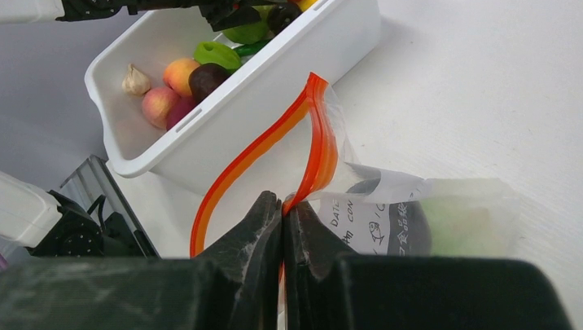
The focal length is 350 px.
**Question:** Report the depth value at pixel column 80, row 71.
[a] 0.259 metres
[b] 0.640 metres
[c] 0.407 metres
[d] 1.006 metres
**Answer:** b

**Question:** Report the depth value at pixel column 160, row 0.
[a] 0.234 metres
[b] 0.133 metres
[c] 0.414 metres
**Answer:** c

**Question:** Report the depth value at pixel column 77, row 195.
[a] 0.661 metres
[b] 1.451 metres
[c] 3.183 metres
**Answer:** a

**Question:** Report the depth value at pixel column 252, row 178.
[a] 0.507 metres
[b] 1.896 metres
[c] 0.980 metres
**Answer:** a

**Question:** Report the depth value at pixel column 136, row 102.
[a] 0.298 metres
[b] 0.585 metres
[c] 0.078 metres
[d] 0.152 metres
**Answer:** b

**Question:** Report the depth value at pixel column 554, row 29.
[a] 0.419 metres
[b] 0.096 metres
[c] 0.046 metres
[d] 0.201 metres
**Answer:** a

